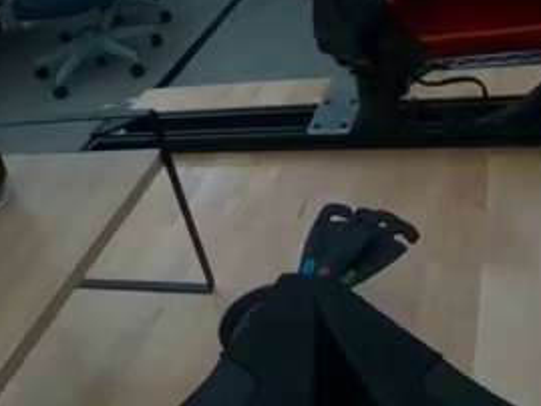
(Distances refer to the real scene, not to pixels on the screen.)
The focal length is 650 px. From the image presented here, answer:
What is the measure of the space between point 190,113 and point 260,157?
15.2 centimetres

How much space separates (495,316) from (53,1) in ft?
9.946

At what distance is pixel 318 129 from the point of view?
2.436 ft

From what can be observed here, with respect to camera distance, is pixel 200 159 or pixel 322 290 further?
pixel 200 159

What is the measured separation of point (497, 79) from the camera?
2.576 ft

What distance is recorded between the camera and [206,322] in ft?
1.807

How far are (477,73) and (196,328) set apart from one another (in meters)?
0.502

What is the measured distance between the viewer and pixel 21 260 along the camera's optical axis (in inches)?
16.38

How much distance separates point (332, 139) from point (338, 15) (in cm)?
15.8

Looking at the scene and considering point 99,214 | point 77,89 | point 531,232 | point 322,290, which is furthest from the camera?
point 77,89

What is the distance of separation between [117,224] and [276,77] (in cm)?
250.4

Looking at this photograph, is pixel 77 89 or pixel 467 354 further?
pixel 77 89

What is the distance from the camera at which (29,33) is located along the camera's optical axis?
4.205 m

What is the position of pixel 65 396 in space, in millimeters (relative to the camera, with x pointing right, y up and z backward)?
(-163, -154, -513)

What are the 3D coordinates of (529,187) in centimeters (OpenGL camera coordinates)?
(24.2, 1.4, -61.4)

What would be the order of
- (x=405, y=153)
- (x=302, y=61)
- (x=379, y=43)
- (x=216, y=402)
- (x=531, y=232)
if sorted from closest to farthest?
(x=216, y=402)
(x=531, y=232)
(x=379, y=43)
(x=405, y=153)
(x=302, y=61)

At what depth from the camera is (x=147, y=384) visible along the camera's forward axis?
0.506 metres

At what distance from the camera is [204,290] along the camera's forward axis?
1.917 ft

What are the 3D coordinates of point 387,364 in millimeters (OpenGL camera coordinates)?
(13, -18, -74)

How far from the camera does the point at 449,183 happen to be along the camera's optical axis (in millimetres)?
642

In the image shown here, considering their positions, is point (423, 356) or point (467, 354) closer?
point (423, 356)

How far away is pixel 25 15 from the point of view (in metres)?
3.109

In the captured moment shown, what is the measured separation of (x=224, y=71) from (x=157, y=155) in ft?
8.545
